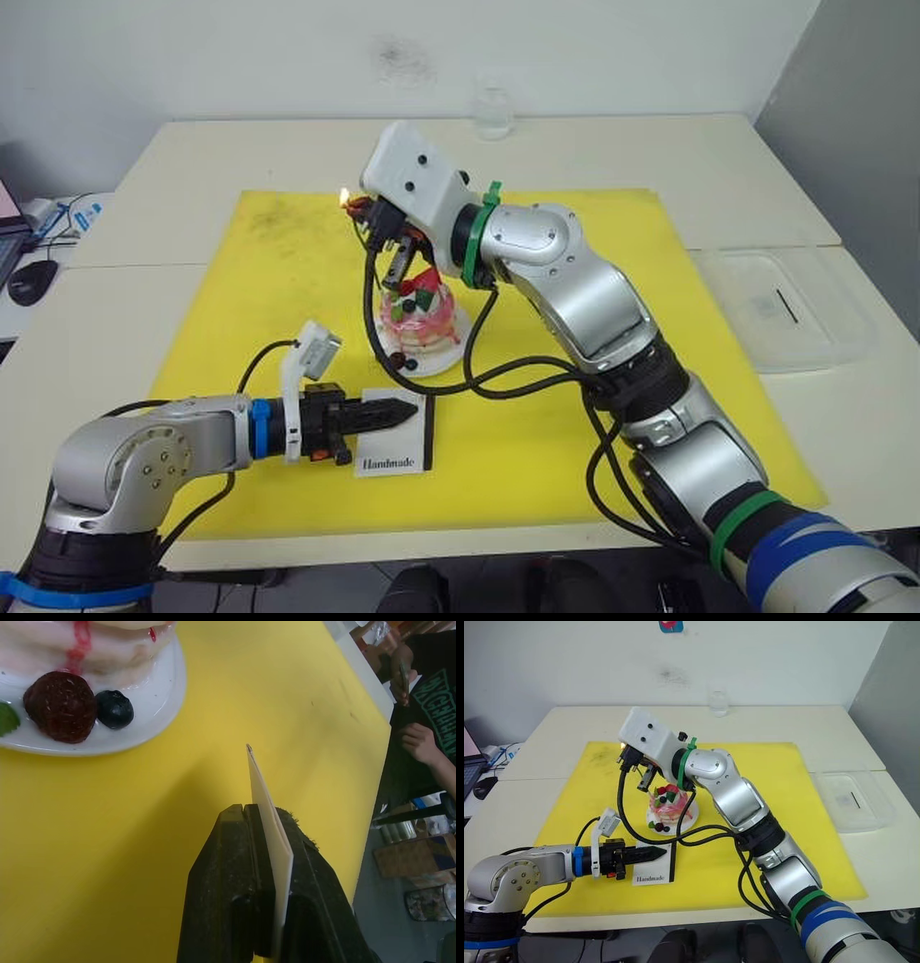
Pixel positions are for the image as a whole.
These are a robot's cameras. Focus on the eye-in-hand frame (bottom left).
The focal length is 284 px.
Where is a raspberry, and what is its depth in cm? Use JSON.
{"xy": [63, 705], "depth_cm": 7.5}
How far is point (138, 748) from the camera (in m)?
0.113
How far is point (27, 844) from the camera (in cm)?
7.8
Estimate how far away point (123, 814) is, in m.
0.099
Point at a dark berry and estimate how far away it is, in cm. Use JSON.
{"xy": [115, 708], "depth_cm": 8.9}
